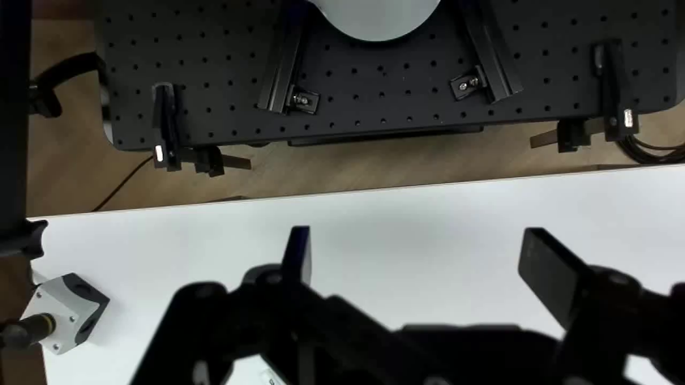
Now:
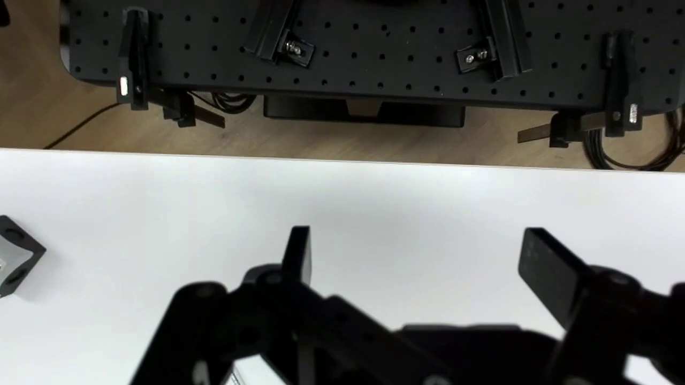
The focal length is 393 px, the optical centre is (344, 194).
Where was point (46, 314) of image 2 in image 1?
[114, 356]
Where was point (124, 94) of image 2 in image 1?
[160, 160]
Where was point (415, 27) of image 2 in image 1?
[408, 63]
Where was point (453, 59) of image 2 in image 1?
[448, 88]
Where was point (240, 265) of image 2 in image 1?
hidden
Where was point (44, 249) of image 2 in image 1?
[108, 299]
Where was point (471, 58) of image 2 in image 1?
[464, 85]
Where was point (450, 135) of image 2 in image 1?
[471, 140]
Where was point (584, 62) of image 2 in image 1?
[575, 74]
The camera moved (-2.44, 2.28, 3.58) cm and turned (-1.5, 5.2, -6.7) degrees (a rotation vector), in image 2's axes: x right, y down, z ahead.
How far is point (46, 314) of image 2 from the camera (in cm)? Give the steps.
Match in image 1: (114, 356)
Lens distortion: small
With the camera's turn undone = (114, 356) rotated by (1.5, -5.2, 6.7) degrees = (48, 322)
Disparity in y = 322 - 314 = 8 px, too small to triangulate
Depth ≈ 52.2 cm
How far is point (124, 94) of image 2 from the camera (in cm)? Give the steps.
Match in image 1: (160, 160)
Lens distortion: small
With the camera's turn undone = (160, 160) rotated by (1.5, -5.2, 6.7) degrees = (120, 123)
Disparity in y = 123 - 94 = 29 px
Pixels from centre = 123 - 194 = -71 px
Depth = (focal length * move down - pixels from centre * move ahead) / disparity = (393 * 2.28 - (-71) * 3.58) / 29 = (896.04 - (-254.18)) / 29 = 1150.22 / 29 = 39.7 cm
